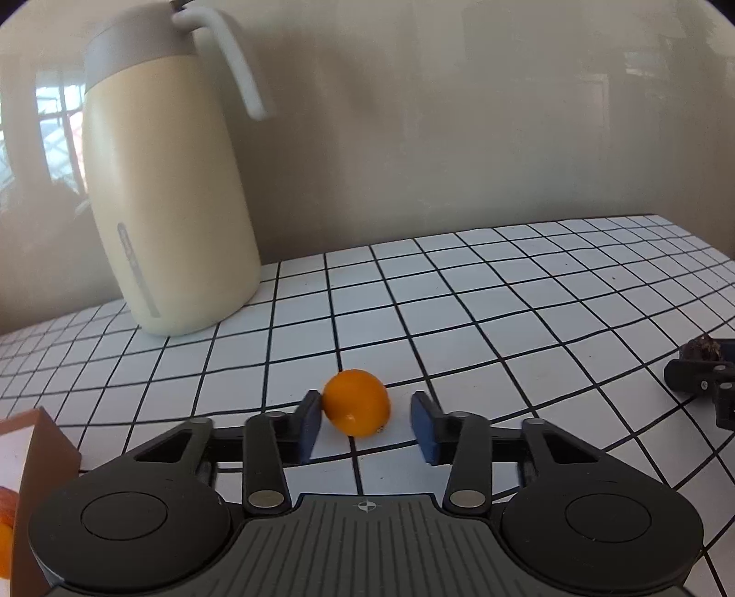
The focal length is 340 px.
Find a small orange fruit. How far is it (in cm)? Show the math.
Pixel: (356, 402)
Endpoints: (331, 378), (381, 427)
Apparent span = √((381 - 331)² + (427 - 378)²) = 70 px
Physical span ≈ 3.2 cm
Depth = focal length × physical span / apparent span = 340 × 3.2 / 70 = 15.5 cm
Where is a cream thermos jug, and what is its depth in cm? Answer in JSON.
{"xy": [169, 210], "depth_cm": 20.5}
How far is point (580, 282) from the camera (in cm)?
25.7
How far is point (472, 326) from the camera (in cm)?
22.7
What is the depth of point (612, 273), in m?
0.264
